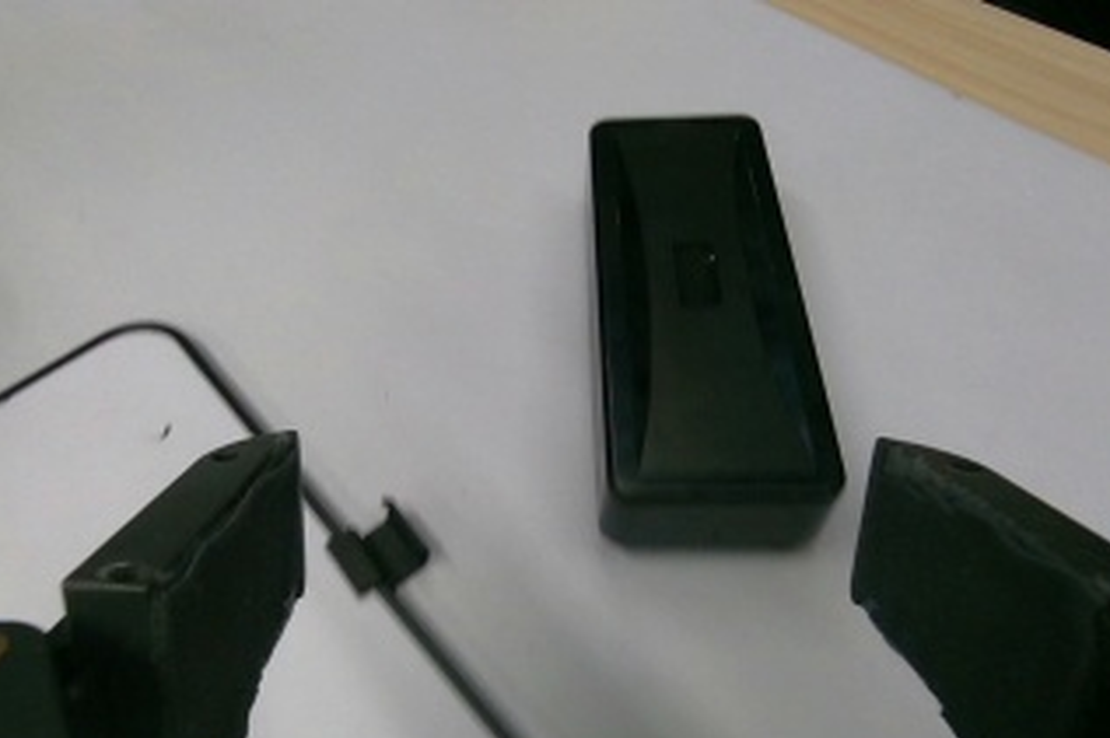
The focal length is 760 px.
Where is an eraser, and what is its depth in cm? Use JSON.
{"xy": [709, 323], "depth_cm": 17.6}
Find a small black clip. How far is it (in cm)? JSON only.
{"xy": [376, 554], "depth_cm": 17.7}
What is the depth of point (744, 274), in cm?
18.3
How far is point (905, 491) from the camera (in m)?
0.088
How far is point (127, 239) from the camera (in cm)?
24.9
